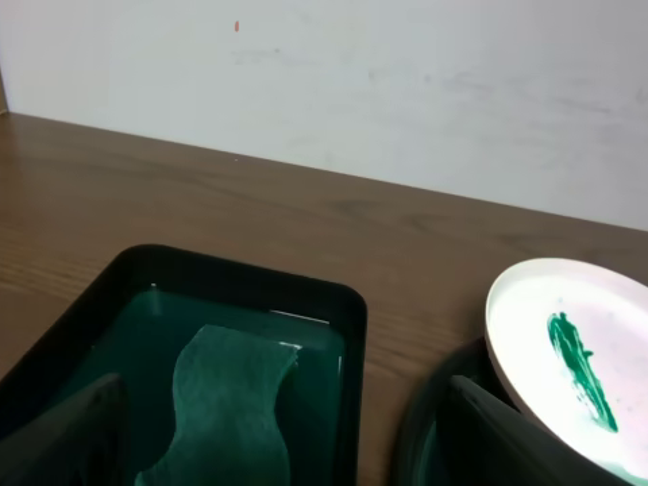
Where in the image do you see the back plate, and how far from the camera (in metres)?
(606, 358), 0.333 metres

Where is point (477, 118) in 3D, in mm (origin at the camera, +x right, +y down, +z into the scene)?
(184, -151, 547)

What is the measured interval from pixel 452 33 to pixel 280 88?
20.8 centimetres

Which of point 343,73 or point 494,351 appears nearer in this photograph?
point 494,351

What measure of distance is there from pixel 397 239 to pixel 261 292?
197 mm

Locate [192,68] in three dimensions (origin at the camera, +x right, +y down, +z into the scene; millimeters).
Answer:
(-169, -224, 548)

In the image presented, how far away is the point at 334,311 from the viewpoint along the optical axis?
13.16 inches

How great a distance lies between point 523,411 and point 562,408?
0.039 meters

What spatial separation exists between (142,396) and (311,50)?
16.77 inches

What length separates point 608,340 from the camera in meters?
0.345

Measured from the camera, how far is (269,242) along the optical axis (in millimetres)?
438

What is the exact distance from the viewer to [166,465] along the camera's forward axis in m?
0.206

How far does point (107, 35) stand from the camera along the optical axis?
537mm

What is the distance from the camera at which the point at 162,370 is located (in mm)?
283

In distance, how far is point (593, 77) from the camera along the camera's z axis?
1.683 ft

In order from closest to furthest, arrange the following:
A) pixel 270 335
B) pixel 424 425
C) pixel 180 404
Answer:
pixel 180 404
pixel 424 425
pixel 270 335

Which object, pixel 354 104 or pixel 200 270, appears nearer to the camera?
pixel 200 270

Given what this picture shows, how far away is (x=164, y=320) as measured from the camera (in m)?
0.321
